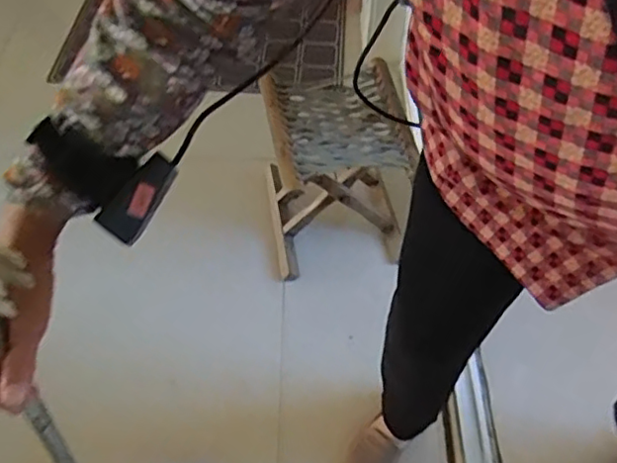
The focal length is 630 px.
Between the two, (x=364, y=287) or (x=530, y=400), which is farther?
(x=364, y=287)

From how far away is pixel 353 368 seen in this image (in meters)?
1.223

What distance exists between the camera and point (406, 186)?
1.450 meters

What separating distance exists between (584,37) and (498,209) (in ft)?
0.992

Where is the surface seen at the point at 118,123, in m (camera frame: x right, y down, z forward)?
(-0.131, -0.075, 0.440)

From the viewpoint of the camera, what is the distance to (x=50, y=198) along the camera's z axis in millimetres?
442

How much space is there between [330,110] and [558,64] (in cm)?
101.9

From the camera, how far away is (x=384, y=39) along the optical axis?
1.735m

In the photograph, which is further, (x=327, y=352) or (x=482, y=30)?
(x=327, y=352)

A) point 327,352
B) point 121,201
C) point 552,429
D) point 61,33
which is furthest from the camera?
point 61,33

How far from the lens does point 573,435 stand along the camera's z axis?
1108 millimetres

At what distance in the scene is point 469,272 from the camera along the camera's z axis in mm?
696

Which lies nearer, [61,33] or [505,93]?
[505,93]

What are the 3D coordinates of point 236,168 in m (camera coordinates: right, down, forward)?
(-0.167, -0.147, 1.479)

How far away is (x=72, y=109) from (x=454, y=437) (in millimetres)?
927

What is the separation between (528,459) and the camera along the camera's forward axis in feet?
3.612

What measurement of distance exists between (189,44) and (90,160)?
0.108m

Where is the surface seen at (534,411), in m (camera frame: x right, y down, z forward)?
(0.416, 0.331, 1.129)

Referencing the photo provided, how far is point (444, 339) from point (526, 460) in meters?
0.520

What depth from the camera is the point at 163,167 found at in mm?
477

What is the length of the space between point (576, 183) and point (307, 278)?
1.068m

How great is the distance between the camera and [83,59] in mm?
427

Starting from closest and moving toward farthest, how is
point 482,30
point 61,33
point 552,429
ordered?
point 482,30 < point 552,429 < point 61,33
